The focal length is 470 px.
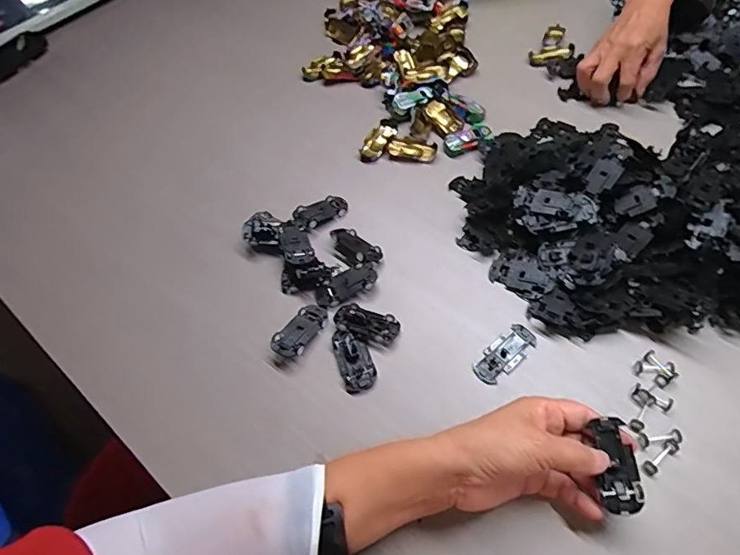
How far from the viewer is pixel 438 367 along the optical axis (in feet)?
1.399

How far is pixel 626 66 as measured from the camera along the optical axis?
558mm

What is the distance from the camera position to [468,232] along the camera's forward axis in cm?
50.5

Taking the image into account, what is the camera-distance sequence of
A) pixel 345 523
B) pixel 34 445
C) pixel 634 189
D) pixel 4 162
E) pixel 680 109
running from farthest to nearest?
pixel 34 445, pixel 4 162, pixel 680 109, pixel 634 189, pixel 345 523

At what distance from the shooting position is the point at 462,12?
0.737 metres

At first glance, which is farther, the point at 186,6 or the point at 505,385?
the point at 186,6

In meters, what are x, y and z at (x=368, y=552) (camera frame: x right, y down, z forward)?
(0.000, 0.205, 0.349)

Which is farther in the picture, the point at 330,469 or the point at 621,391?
the point at 621,391

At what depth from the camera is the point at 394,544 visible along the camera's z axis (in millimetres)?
352

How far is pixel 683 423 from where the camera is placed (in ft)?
1.218

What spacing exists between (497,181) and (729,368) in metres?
0.283

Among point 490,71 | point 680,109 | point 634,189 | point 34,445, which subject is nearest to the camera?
point 634,189

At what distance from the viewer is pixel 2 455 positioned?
97.6cm

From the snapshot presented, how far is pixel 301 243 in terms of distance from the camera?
0.505 m

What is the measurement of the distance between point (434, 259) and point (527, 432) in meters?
0.222

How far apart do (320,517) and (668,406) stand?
294mm

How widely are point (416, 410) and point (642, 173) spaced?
0.321m

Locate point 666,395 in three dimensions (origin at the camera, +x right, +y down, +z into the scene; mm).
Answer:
(254, 100, 383)

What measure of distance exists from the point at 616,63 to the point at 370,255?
0.396 metres

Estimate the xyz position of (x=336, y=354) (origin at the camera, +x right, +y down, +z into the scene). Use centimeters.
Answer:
(-3.0, 7.3, 44.7)

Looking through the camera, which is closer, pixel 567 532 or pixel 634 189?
pixel 567 532

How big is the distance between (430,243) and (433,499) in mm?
269

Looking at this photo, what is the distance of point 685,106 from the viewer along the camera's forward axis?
584 mm
